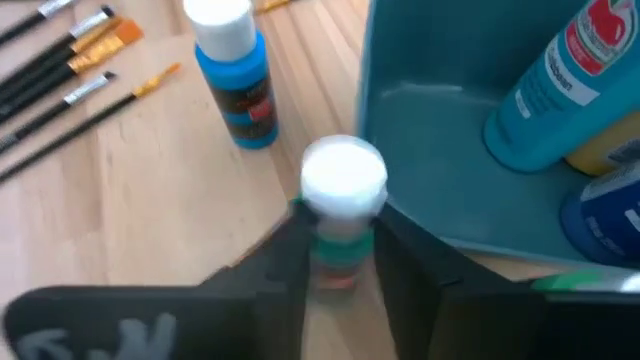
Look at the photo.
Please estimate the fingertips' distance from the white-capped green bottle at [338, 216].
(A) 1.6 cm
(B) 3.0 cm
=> (A) 1.6 cm
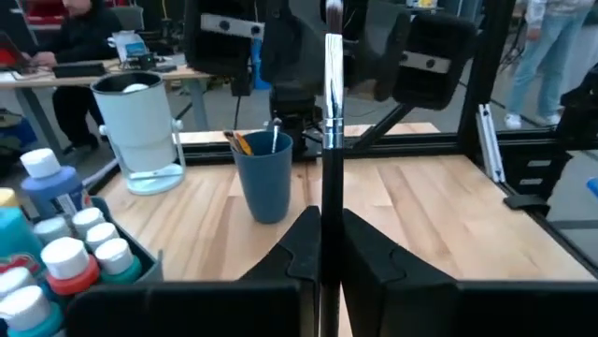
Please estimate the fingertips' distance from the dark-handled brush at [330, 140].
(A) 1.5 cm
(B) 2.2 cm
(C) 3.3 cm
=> (C) 3.3 cm
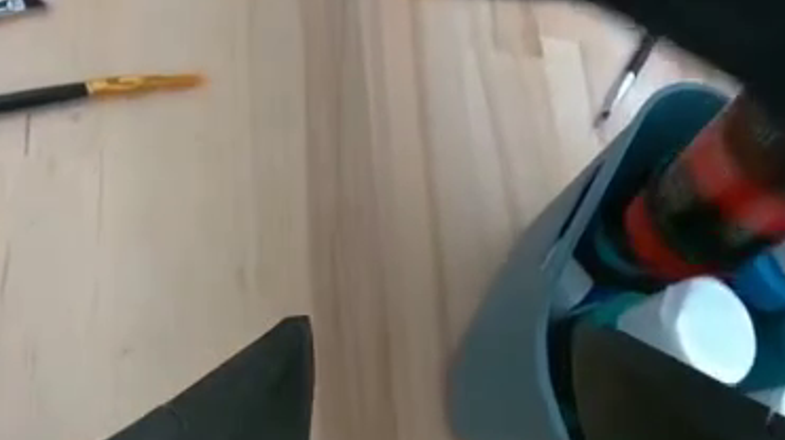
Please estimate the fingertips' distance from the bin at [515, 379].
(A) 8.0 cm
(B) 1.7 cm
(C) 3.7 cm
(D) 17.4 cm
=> (A) 8.0 cm
